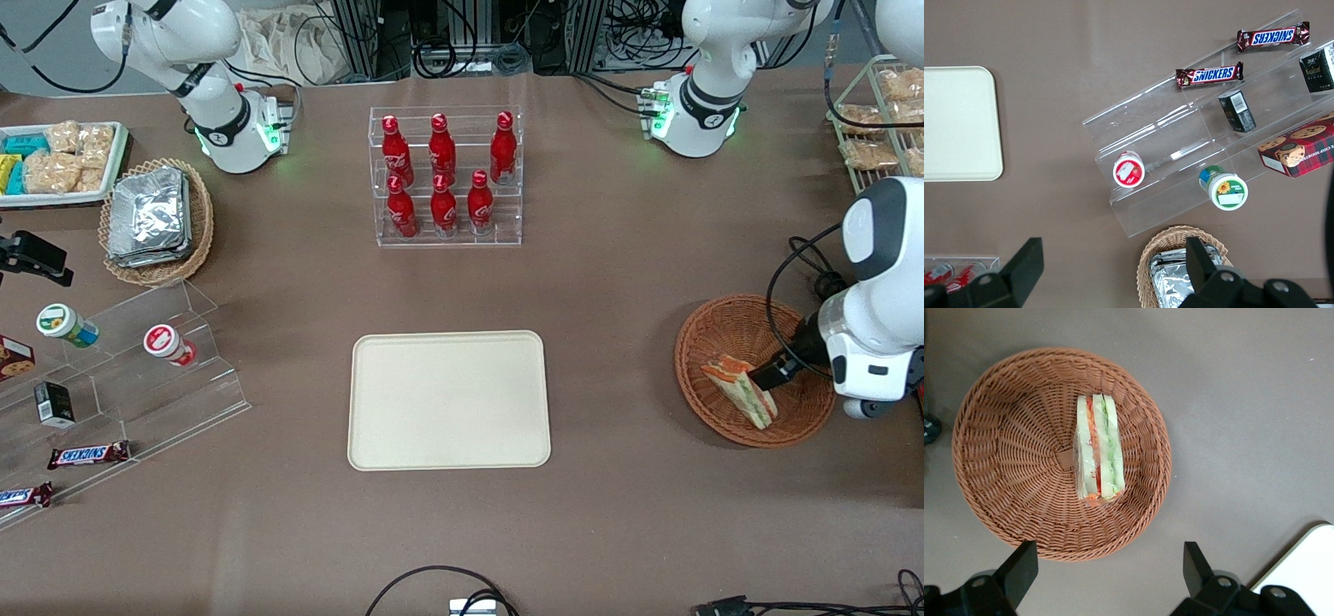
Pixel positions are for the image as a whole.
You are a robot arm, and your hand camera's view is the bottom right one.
To pick up the basket near [1001, 462], how wide is it across (m)? Format: JSON

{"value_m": 0.291}

Estimate how far from the lens the basket near [1001, 462] is. I need it in m. Format: JSON

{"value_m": 0.376}

